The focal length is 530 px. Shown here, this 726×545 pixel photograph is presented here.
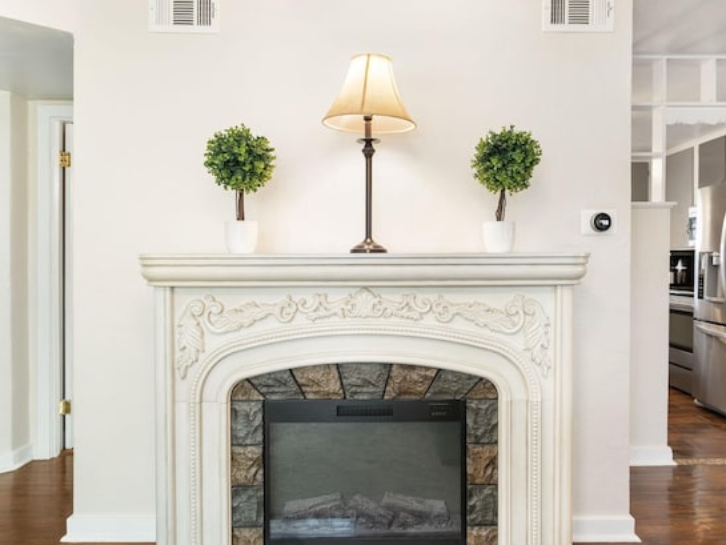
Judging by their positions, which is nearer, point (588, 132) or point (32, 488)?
point (588, 132)

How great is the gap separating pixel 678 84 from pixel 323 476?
13.0 feet

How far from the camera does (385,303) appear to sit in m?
1.96

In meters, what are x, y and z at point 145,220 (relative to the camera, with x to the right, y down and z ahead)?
(-0.91, -0.22, 2.25)

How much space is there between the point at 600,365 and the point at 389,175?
3.93ft

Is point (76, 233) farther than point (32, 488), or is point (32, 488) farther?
point (32, 488)

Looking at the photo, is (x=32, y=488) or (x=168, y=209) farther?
(x=32, y=488)

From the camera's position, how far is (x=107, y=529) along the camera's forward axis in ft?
7.43

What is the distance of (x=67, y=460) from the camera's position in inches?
125

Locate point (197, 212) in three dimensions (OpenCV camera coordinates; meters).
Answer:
(-0.69, -0.25, 2.25)

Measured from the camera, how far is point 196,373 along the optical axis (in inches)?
78.3

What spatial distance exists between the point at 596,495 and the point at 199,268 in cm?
186

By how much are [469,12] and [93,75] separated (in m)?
1.58

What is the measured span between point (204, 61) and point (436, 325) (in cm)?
145

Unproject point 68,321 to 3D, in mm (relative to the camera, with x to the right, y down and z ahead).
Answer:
(-1721, 288, 3177)

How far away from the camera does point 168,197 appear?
2.26 m

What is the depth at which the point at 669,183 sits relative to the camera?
18.2 feet

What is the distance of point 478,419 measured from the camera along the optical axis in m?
2.00

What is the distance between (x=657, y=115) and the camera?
3015 millimetres

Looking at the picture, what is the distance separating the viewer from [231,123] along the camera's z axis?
88.1 inches

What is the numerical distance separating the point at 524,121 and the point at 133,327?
1847 millimetres
